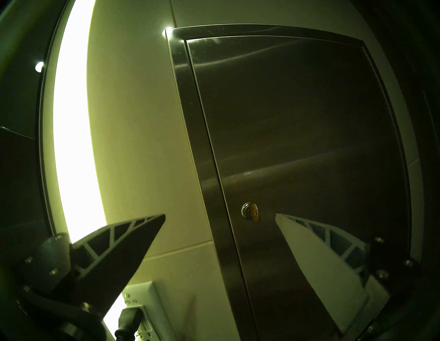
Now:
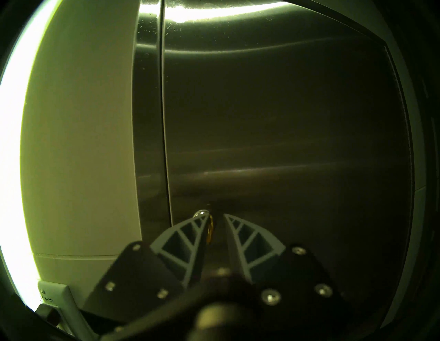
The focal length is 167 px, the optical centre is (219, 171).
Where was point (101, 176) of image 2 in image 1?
[174, 190]
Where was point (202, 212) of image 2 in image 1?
[246, 204]
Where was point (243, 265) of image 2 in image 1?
on the gripper
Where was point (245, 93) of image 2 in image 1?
[260, 115]
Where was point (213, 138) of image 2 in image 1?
[245, 150]
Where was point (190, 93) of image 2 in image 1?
[224, 123]
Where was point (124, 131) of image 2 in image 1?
[185, 156]
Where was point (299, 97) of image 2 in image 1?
[298, 109]
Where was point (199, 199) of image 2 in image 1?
[244, 194]
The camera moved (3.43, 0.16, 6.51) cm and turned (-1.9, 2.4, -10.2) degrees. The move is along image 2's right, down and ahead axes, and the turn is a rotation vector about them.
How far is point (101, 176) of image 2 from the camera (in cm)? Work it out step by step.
Same point in image 1: (174, 190)
Lens distortion: too large to triangulate
Depth: about 13.0 cm
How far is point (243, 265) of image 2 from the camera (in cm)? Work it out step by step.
Same point in image 1: it moves with the camera, so can't triangulate
Depth: about 7.2 cm
